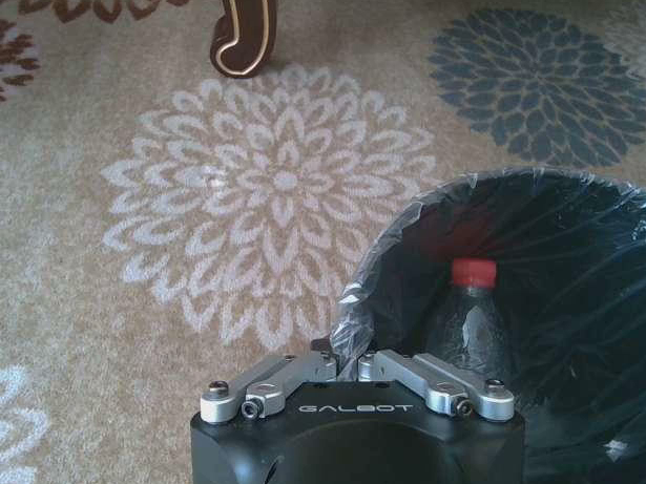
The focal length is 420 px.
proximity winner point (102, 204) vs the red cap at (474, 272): the red cap at (474, 272)
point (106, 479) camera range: 37.2cm
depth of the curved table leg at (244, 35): 56.8cm
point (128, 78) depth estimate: 60.7cm
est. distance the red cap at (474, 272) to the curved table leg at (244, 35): 48.6cm
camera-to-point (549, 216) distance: 22.8cm
